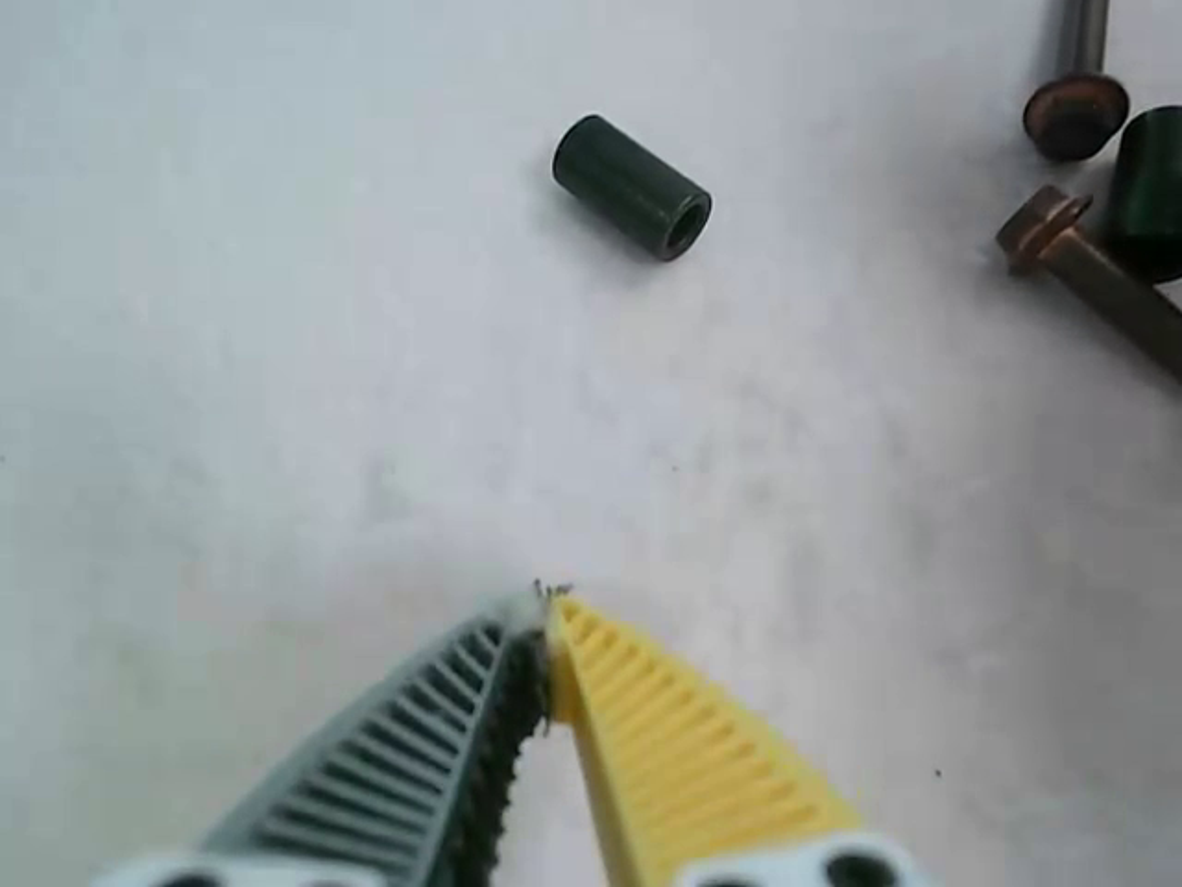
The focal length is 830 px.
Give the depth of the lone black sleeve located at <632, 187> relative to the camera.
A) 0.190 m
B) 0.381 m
A) 0.190 m
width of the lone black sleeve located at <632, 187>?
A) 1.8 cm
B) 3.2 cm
A) 1.8 cm
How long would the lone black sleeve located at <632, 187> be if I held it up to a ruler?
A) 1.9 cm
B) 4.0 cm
B) 4.0 cm
